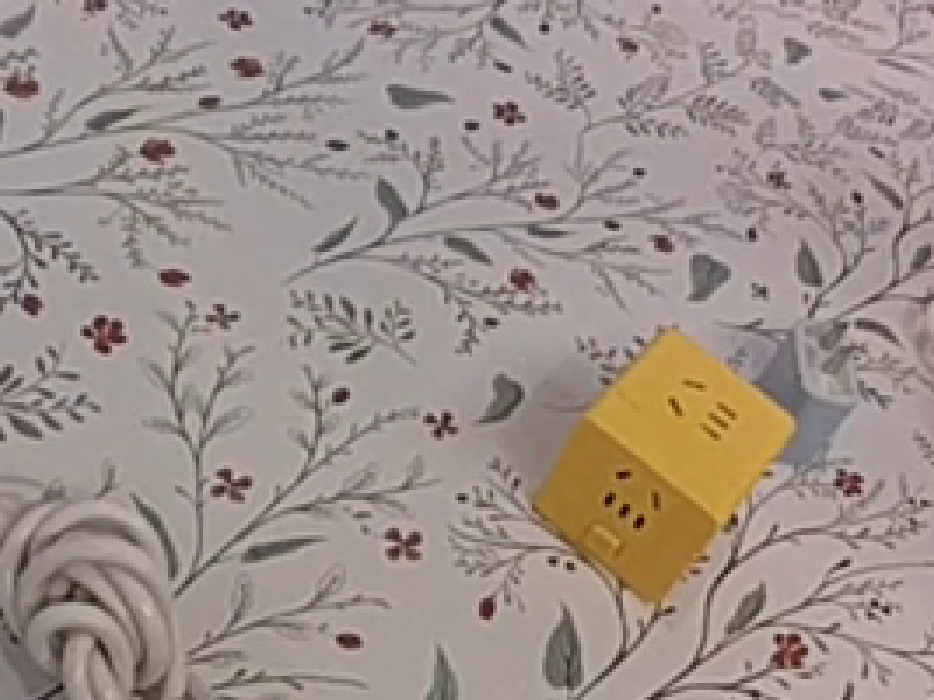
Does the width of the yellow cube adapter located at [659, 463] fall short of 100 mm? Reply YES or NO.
YES
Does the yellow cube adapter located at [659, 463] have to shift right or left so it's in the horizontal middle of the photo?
Left
